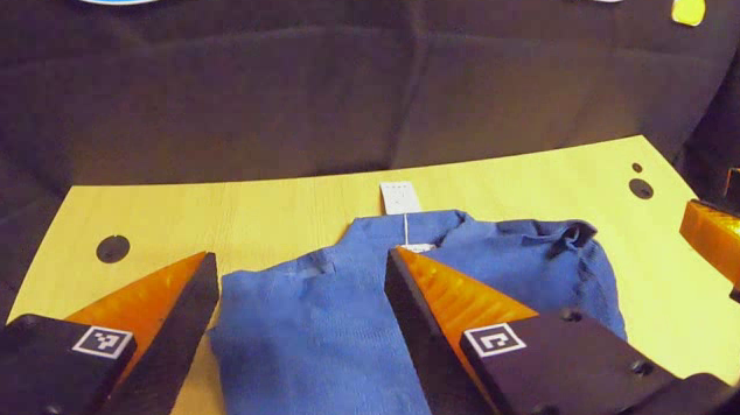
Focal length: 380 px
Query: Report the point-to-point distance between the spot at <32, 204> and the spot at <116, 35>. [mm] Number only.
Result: 479
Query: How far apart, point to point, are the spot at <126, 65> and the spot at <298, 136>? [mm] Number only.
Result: 267
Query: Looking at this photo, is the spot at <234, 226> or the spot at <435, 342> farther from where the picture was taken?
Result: spot at <234, 226>
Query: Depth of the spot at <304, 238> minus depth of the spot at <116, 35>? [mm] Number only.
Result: 192
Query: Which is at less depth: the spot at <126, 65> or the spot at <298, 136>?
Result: spot at <126, 65>
